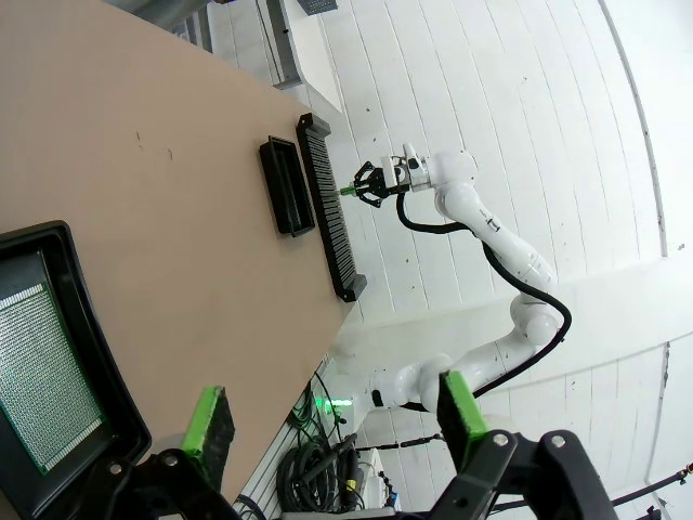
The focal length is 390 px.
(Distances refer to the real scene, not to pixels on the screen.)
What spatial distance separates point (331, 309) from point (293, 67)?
0.793m

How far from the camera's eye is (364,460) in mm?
1279

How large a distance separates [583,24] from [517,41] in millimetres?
479

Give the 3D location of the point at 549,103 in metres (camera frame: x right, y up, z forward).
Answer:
(1.124, 0.894, 1.834)

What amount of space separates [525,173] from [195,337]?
199.8cm

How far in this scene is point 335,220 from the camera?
1016 mm

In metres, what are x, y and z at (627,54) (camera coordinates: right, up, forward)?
(1.680, 1.257, 1.650)

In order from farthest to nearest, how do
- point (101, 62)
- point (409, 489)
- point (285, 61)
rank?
point (409, 489), point (285, 61), point (101, 62)

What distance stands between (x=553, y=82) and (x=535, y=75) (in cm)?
11.5

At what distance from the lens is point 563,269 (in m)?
1.982

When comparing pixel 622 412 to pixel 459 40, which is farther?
pixel 622 412

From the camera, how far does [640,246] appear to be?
6.061 ft

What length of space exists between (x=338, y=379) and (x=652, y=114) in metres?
2.285

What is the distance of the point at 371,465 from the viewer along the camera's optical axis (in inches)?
49.37

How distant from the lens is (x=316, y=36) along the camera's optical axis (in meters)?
1.443

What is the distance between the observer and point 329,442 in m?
1.088

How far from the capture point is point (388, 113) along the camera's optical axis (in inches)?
79.81

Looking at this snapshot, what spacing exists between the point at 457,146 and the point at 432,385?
1.419 meters

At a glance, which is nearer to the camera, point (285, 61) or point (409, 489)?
point (285, 61)

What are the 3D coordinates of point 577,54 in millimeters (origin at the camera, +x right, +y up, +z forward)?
(1326, 1205, 1732)

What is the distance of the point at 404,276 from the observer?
6.929 feet

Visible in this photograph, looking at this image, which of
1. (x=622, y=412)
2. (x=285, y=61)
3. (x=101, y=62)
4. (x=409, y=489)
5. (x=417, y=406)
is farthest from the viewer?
(x=409, y=489)

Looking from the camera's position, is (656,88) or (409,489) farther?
(409,489)
